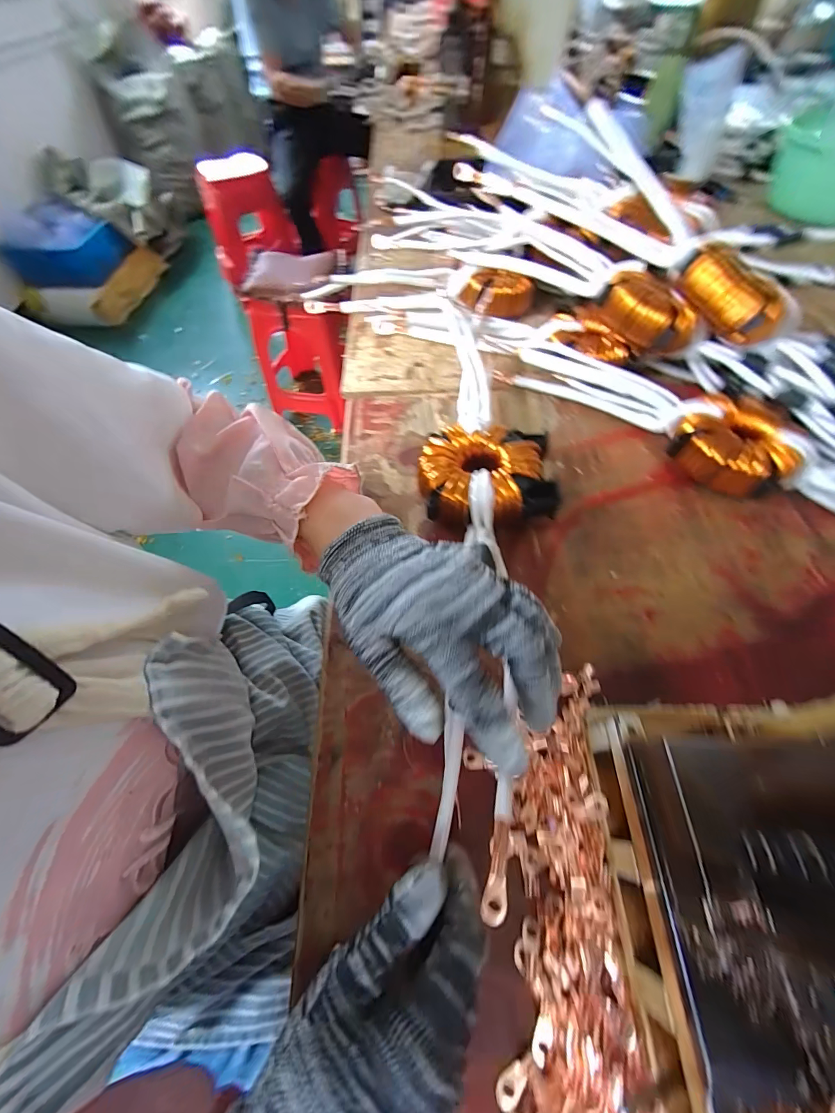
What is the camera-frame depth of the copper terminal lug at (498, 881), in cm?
18.7
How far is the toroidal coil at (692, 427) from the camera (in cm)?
44.6
